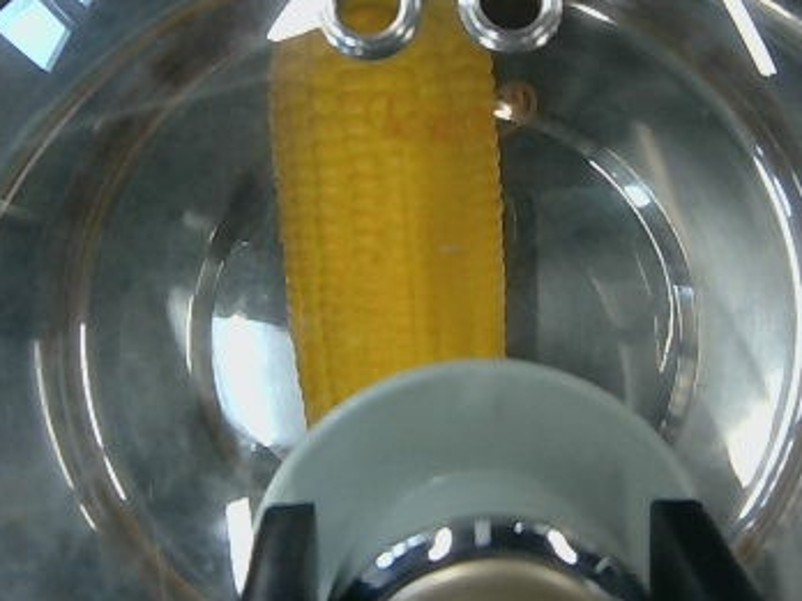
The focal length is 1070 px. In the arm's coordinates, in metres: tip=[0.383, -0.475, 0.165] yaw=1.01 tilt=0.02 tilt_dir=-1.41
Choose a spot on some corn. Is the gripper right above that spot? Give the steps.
Corn: pixel (388, 141)
Where the gripper would land: (482, 558)
Gap right in the image ≈ -0.015 m
Gap up in the image ≈ 0.057 m
Image right, in the arm's axes = (cos(yaw), sin(yaw)) = (cos(1.01), sin(1.01)) = (0.532, 0.847)
Image up, in the arm's axes = (-sin(yaw), cos(yaw)) = (-0.847, 0.532)
Move = gap right × image right + gap up × image up = -0.015 × (0.532, 0.847) + 0.057 × (-0.847, 0.532) = (-0.056, 0.018) m
Target = tip + move = (0.383, -0.475) + (-0.056, 0.018) = (0.327, -0.457) m
Length of the move = √((-0.056)² + 0.018²) = 0.059 m
Lined up (within 0.02 m)? 0.059 ≥ 0.02, so no
